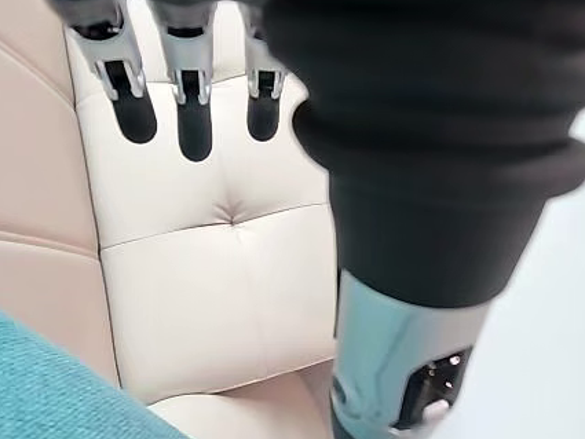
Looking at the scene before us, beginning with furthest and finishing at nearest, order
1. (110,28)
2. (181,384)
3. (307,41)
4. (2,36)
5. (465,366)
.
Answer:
(181,384), (2,36), (110,28), (465,366), (307,41)

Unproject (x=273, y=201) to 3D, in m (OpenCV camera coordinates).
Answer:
(-0.031, -0.027, 0.612)

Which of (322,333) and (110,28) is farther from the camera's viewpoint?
(322,333)

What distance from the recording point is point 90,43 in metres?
0.128

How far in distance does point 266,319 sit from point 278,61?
54.2 cm

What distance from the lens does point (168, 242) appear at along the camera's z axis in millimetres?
562

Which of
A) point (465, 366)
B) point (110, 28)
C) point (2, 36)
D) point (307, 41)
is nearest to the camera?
point (307, 41)

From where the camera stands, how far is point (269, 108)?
0.625 ft

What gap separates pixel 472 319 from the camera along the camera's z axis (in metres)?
0.069

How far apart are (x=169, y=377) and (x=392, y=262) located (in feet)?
1.787

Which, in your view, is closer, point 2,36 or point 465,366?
point 465,366

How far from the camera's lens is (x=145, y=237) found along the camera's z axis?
55.7 cm

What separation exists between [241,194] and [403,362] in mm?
545

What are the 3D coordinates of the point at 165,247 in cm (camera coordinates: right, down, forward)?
(-17.6, 3.7, 56.0)

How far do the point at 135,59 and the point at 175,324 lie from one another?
0.451 meters

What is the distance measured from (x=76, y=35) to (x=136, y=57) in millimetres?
29

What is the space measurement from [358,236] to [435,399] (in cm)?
3.7

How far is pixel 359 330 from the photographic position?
74 millimetres

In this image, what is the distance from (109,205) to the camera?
0.559 m

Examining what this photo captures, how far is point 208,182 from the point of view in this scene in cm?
60.1

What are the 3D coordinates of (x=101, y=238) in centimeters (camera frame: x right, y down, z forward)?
(-26.3, 2.6, 55.2)

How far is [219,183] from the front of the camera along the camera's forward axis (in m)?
0.604

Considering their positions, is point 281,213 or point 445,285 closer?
point 445,285
